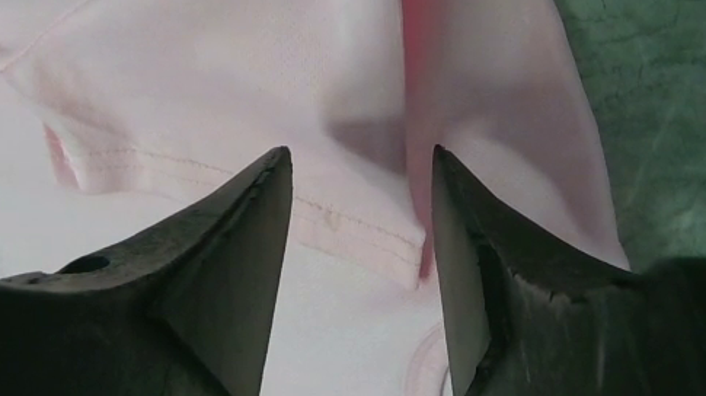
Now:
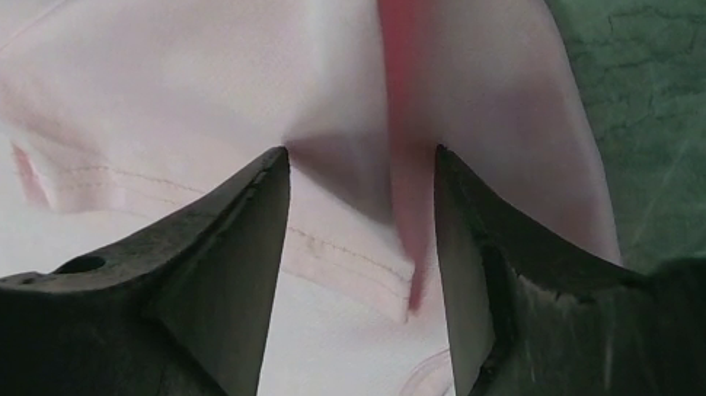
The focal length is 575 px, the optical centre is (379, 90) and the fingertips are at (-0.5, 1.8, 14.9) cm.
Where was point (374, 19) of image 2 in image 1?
out of view
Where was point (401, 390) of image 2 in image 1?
[411, 358]
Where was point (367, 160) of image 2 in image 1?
[384, 129]
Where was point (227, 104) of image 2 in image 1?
[252, 85]
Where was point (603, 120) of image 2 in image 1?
[598, 91]
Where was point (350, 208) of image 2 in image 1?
[365, 181]
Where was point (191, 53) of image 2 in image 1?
[219, 37]
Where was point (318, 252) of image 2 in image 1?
[334, 225]
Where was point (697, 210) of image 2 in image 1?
[684, 172]
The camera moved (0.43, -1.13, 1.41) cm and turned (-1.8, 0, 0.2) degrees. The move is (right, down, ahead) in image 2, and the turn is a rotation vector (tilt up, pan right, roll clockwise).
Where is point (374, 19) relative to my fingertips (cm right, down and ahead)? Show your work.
In image 1: out of view, so can't triangulate
Depth: about 13.5 cm
Right of the camera = (x - centre x) * depth / focal length = (374 - 379) * 13.5 / 575 = -0.1 cm
Down from the camera = (y - centre y) * depth / focal length = (19 - 90) * 13.5 / 575 = -1.7 cm
Offset = (right, down, depth) - fingertips = (-0.1, -1.7, 13.5) - (-0.5, 1.8, 14.9) = (0.4, -3.5, -1.4) cm
Is that point where the fingertips would close? no
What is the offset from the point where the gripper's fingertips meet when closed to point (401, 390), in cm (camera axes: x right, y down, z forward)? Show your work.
In image 1: (411, 358)
Lens distortion: small
Corrected for the turn = (411, 358) rotated by (1.8, 0, -0.2) degrees = (411, 336)
Parallax in y = 336 - 390 = -54 px
Pixels from centre = 336 - 90 = 246 px
Depth = (focal length * move down - pixels from centre * move ahead) / parallax = (575 * (-1.13) - 246 * 1.41) / (-54) = (-649.75 - 346.86) / (-54) = -996.61 / (-54) = 18.5 cm
Right of the camera = (x - centre x) * depth / focal length = (401 - 379) * 18.5 / 575 = 0.7 cm
Down from the camera = (y - centre y) * depth / focal length = (390 - 90) * 18.5 / 575 = 9.7 cm
Offset = (right, down, depth) - fingertips = (0.7, 9.7, 18.5) - (-0.5, 1.8, 14.9) = (1.2, 7.9, 3.6) cm
Is that point where the fingertips would close? no
